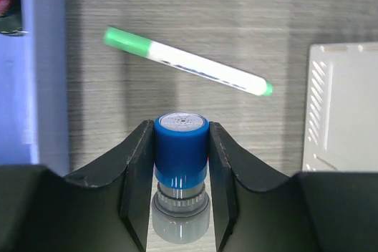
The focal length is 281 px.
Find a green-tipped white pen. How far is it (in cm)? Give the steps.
Location: (186, 62)
Edges: (104, 34), (272, 90)
Size in pixels = √((272 − 104)² + (90 − 34)²) = 177 px
True size ≈ 12.5 cm
Distance from the camera = focal length × true size / size in pixels = 281 × 12.5 / 177 = 19.8 cm
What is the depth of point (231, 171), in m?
0.083
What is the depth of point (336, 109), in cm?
18.4
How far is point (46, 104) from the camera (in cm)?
14.2
